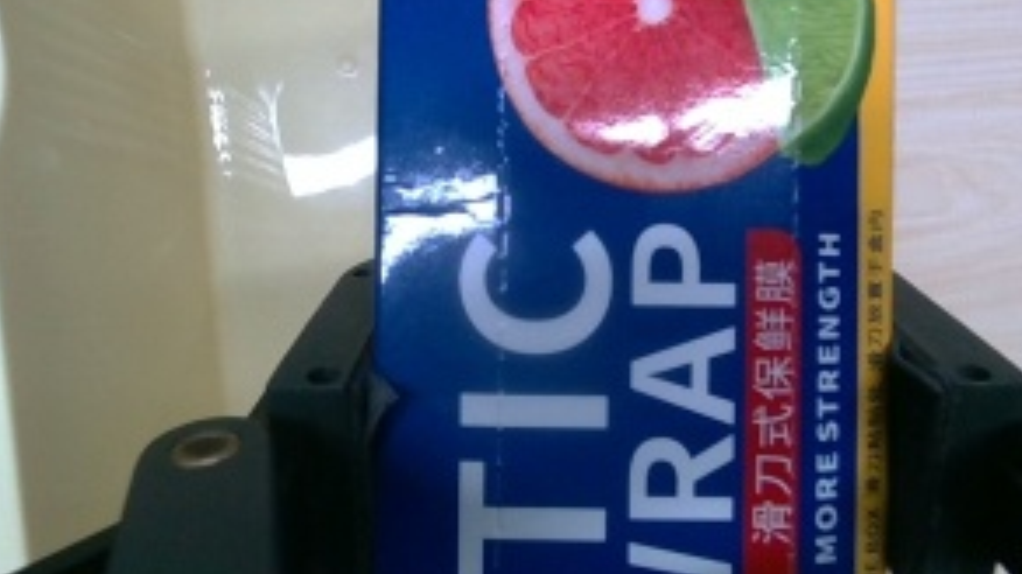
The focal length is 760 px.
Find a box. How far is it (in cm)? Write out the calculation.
Position in the image: (635, 215)
Edge pixels: (381, 253), (888, 260)
Size in pixels = sqrt((888 - 381)**2 + (260 - 253)**2) = 507 px
Physical size ~ 5.3 cm
Depth = focal length * physical size / size in pixels = 760 * 5.3 / 507 = 7.9 cm
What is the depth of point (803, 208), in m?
0.079
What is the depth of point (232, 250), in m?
0.338
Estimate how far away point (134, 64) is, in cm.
28.5
